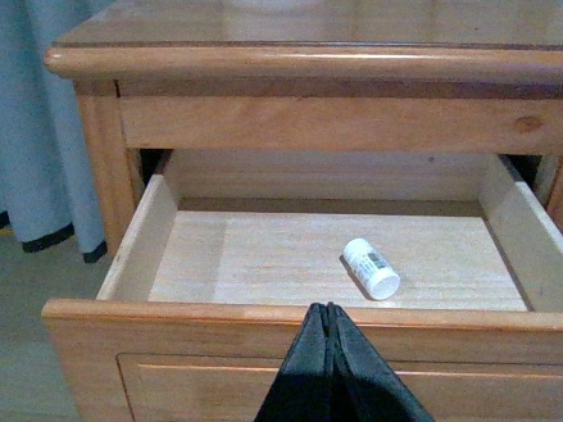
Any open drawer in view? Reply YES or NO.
YES
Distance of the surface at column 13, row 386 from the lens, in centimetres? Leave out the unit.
69.8
